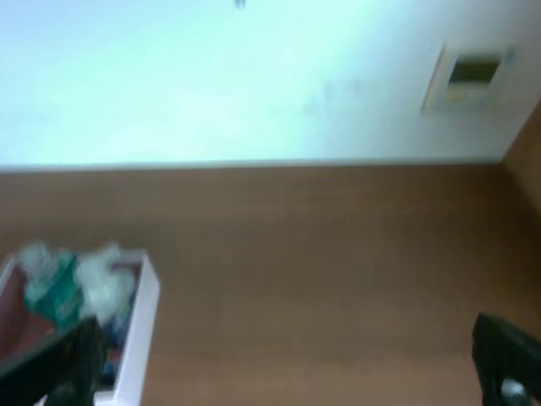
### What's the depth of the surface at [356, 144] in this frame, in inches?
30 inches

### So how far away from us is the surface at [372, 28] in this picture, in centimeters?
58 centimeters

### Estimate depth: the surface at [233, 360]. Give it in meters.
0.52 meters

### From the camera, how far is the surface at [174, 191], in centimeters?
74 centimeters

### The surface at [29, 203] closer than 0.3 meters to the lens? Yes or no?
No

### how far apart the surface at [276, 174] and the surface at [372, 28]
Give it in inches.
13 inches

